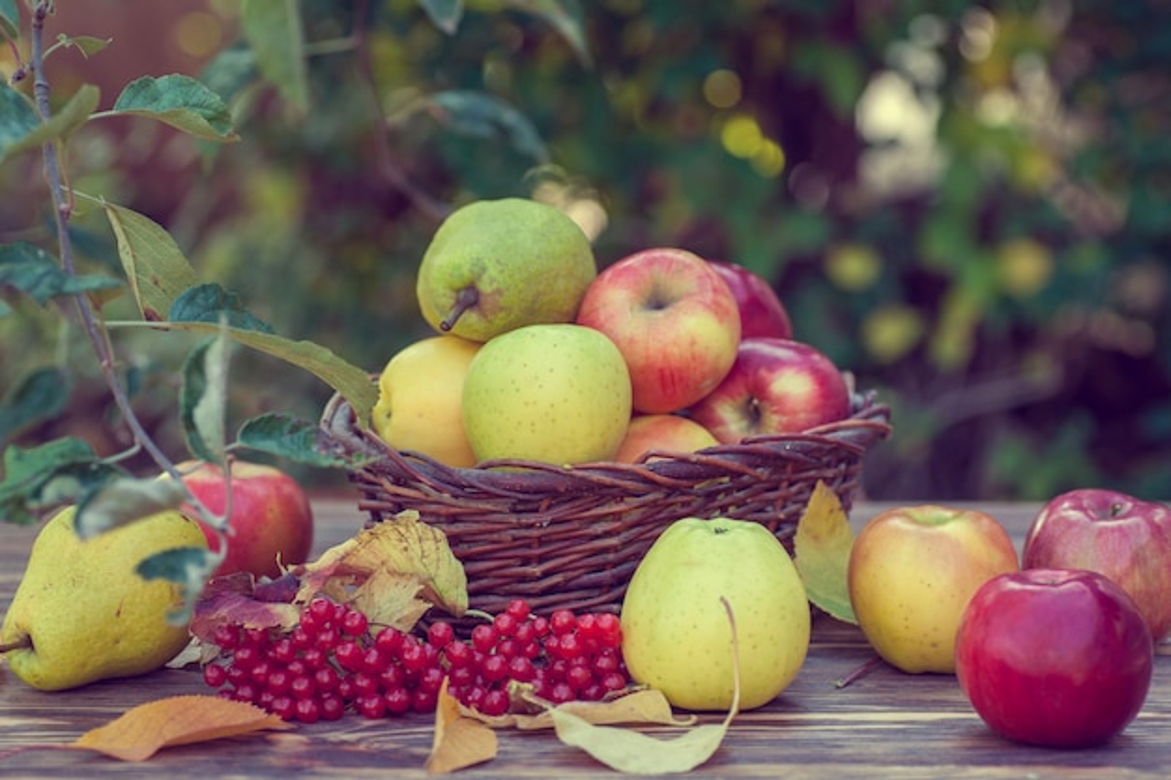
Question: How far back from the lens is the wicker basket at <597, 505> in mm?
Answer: 942 mm

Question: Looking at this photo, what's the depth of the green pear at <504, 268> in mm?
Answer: 1026 mm

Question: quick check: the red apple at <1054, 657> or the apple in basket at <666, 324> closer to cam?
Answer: the red apple

